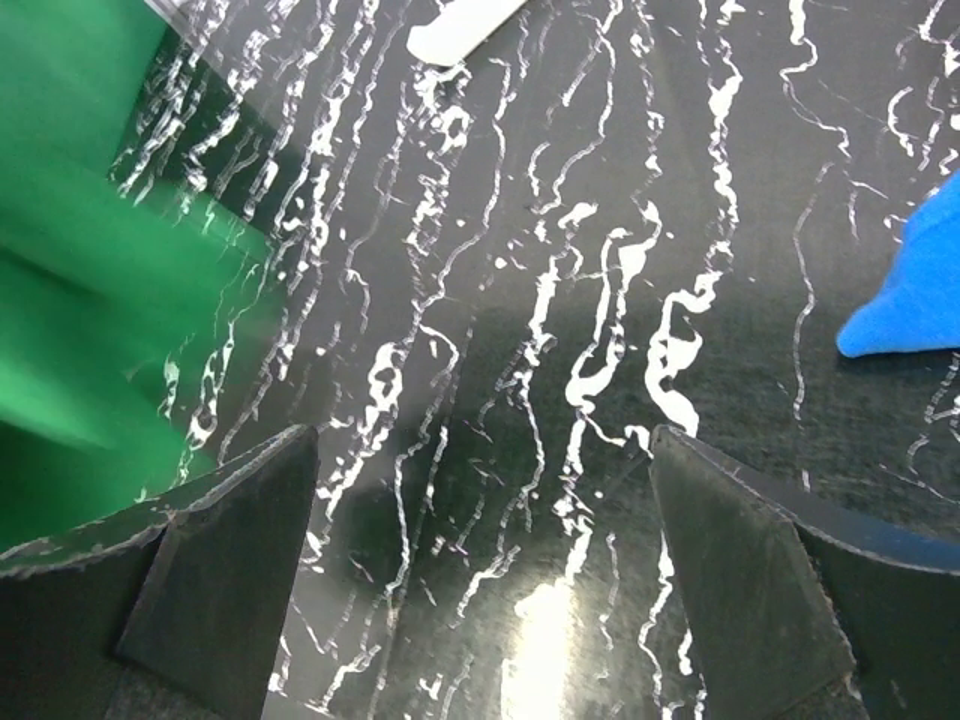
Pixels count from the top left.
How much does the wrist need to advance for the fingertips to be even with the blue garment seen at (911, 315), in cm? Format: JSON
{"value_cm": 7.3}

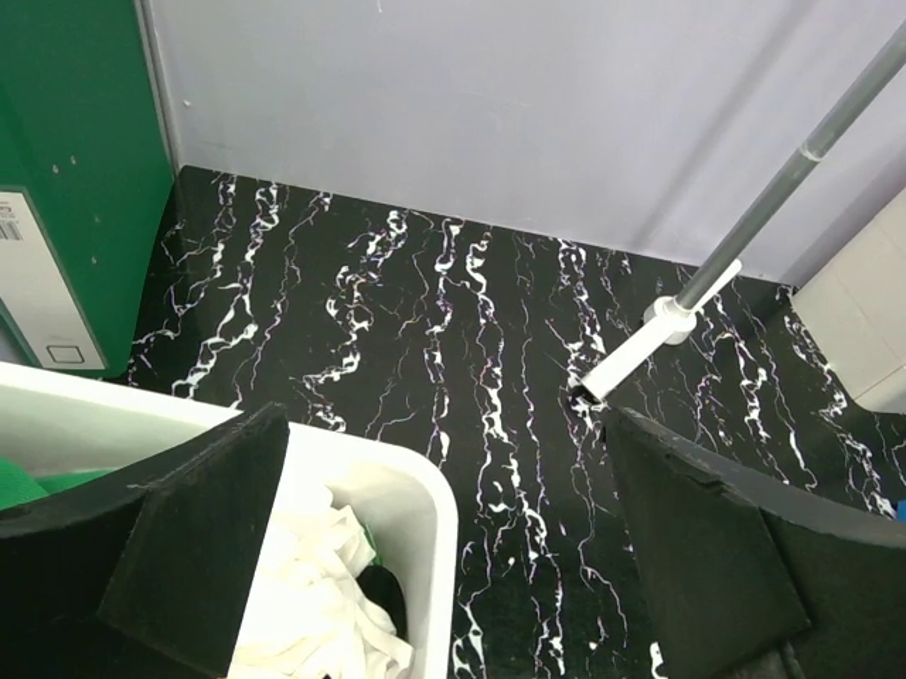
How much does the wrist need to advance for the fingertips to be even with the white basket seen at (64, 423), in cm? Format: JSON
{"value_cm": 8.7}

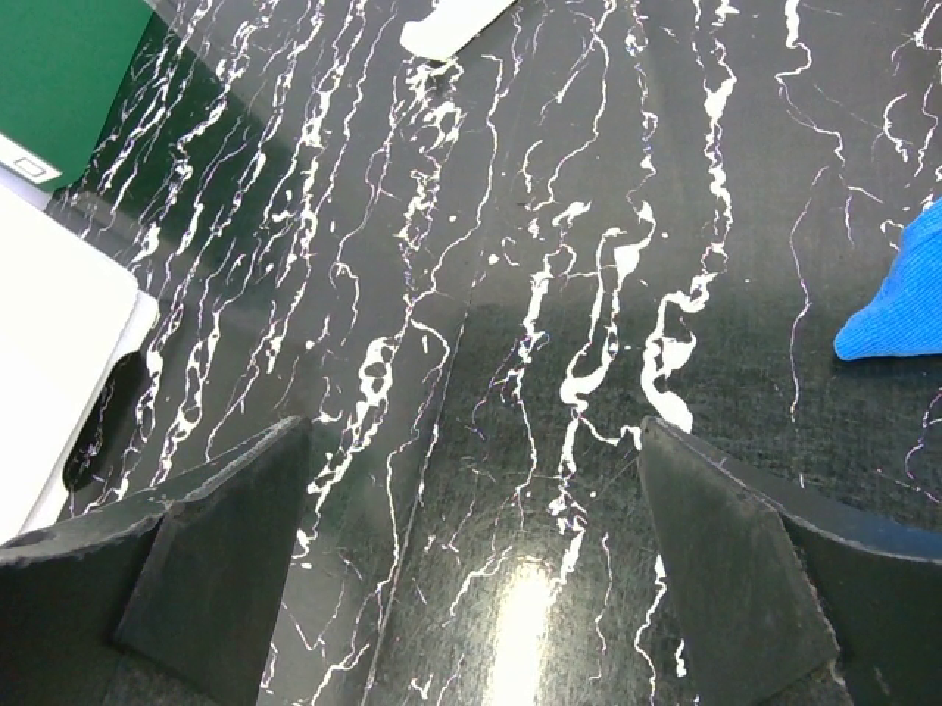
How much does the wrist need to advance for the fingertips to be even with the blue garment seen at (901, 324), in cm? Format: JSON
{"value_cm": 6.7}

